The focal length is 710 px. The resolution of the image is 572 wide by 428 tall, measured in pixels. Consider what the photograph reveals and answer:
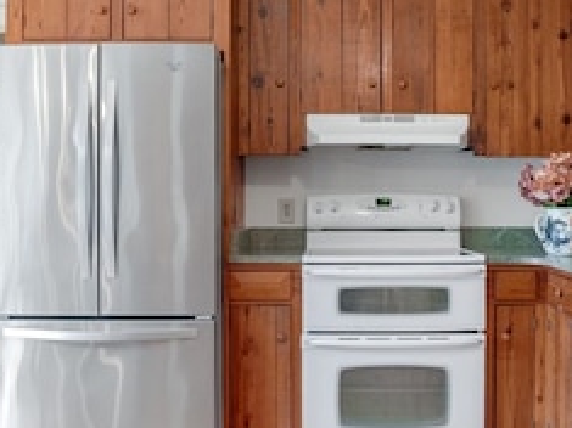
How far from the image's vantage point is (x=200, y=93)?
109 inches

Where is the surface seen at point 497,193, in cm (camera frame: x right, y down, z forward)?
(104, -11, 338)

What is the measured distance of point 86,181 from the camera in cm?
277

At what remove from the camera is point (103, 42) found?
9.68 ft

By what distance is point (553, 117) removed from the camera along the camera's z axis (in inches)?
124

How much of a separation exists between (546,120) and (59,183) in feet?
6.93

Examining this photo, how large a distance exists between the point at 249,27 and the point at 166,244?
108 cm

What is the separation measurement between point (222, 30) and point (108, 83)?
1.78ft

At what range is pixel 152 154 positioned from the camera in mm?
2764

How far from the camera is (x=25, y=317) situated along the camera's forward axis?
2.81 m

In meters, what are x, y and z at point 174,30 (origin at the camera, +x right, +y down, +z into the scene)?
(-0.46, -0.78, 3.00)

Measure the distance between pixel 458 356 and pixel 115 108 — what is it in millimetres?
1679

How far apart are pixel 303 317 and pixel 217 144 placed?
2.56ft

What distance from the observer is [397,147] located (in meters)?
3.15

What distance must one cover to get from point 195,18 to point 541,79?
1.57 meters

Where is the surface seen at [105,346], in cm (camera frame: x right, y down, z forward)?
(-68, 50, 278)

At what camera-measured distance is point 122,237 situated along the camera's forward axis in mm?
2779

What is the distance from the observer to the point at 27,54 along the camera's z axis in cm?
279
